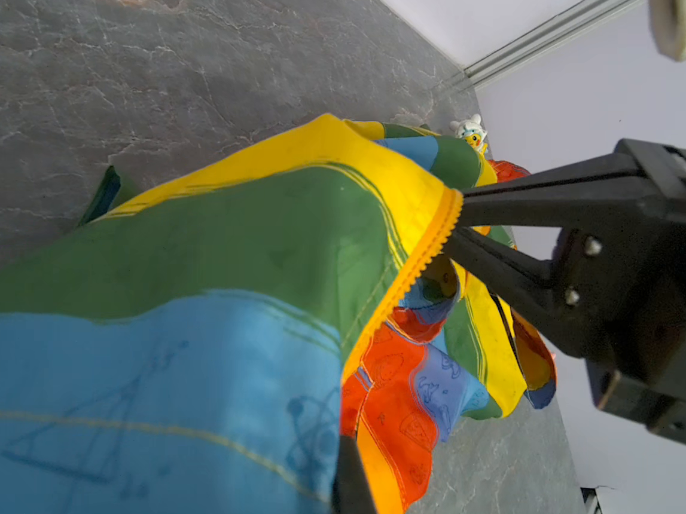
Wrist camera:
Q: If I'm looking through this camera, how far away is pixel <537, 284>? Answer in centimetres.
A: ~17.4 cm
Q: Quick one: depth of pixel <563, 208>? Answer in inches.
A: ~5.8 in
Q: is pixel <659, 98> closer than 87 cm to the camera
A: yes
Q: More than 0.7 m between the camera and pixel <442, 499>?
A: no
